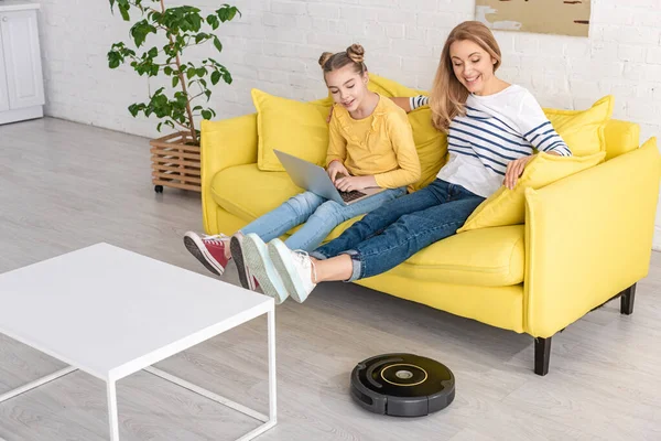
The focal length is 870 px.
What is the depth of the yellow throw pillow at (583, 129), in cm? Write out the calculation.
Edges: (544, 110), (612, 110)
True size ~ 22.9 cm
Size in the image = 612 - 544 = 68 px
Depth = focal length * true size / size in the image = 870 * 22.9 / 68 = 293.0 cm
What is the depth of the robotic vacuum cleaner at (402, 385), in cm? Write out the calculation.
Edges: (349, 385), (455, 385)
True size ~ 29.5 cm
Size in the image = 455 - 349 = 106 px
Depth = focal length * true size / size in the image = 870 * 29.5 / 106 = 242.1 cm
